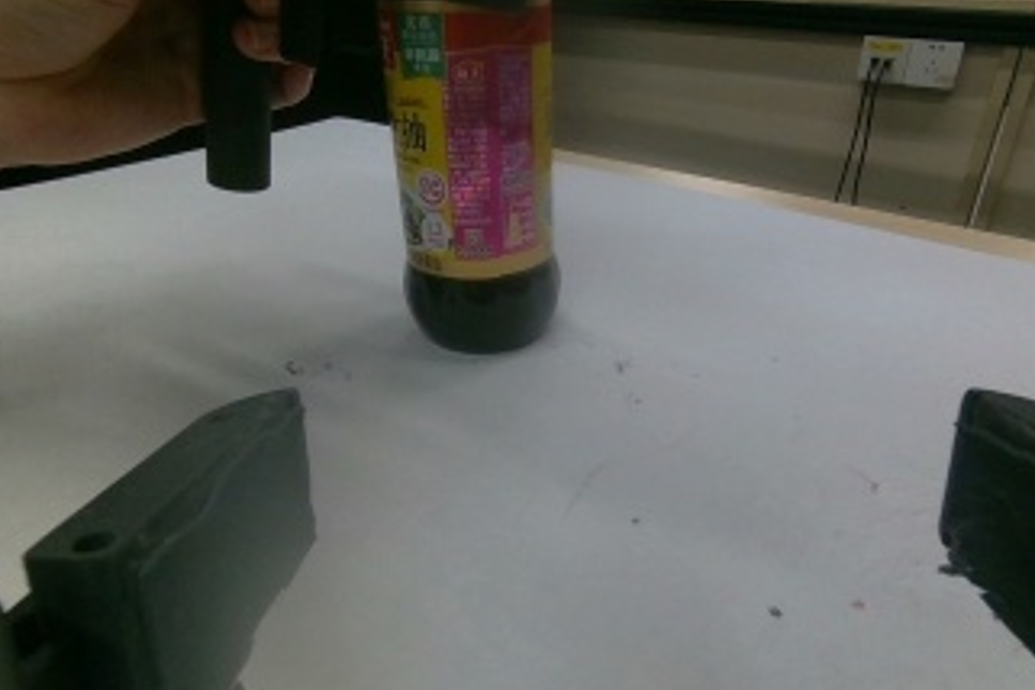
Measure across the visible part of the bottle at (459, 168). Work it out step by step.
Physical size ≈ 5.6 cm
Edges: (397, 170), (549, 166)
Size in the image = √((549 - 397)² + (170 - 166)²) = 152 px
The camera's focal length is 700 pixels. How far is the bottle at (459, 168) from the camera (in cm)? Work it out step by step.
Depth = focal length · physical size / size in the image = 700 · 5.6 / 152 = 25.8 cm
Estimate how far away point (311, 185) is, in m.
0.490
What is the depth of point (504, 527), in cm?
20.5
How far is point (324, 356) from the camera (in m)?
0.289
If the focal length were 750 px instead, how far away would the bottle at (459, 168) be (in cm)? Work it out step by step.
Depth = focal length · physical size / size in the image = 750 · 5.6 / 152 = 27.6 cm
